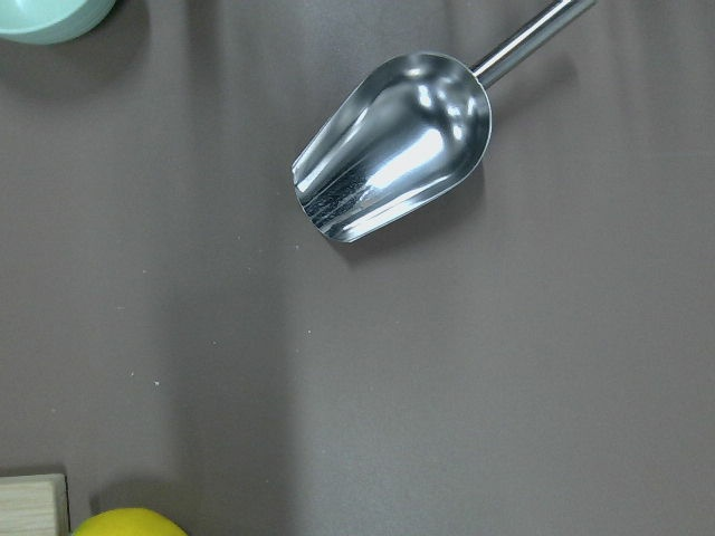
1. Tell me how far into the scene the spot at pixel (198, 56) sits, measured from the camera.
39.3 centimetres
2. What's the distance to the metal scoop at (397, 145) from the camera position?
35.5 centimetres
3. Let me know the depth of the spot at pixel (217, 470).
37.5 centimetres
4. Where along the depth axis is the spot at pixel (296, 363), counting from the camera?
37.8 centimetres
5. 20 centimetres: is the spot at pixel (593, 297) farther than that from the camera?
Yep
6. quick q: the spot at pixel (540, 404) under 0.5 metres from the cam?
Yep
